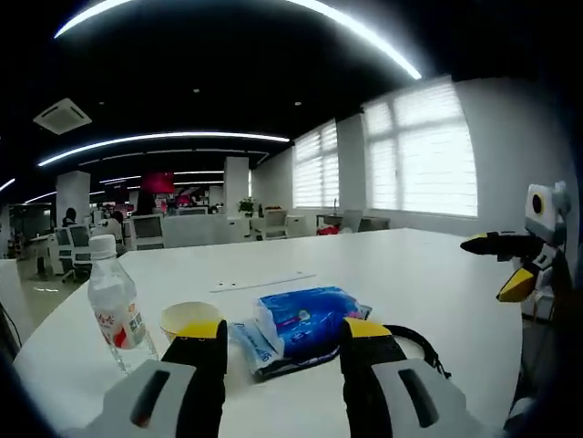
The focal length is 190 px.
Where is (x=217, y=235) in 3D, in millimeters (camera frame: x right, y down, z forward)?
(-556, 32, 1423)

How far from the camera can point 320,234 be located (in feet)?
9.244

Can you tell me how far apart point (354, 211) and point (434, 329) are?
2.412 metres

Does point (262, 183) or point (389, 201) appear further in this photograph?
point (262, 183)

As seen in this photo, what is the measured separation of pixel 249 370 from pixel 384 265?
570mm

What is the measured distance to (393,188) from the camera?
7.483 feet

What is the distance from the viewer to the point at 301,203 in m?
4.367

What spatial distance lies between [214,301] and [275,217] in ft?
9.448

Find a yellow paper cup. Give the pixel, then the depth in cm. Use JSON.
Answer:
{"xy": [189, 318], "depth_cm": 20.1}

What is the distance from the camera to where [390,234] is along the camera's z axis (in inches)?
53.17

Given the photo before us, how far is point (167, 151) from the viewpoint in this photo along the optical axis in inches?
150.30

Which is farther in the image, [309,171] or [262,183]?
[262,183]

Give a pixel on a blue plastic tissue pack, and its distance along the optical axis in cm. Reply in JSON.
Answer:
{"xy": [306, 321], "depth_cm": 23.6}

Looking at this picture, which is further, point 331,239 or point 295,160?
point 295,160

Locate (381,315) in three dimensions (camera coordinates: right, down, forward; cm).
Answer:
(17.8, 16.1, 31.6)

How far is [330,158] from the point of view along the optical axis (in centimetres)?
342.1

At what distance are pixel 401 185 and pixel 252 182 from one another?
4.376 metres

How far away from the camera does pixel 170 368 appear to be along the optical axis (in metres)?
0.048

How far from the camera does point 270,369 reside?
0.613ft
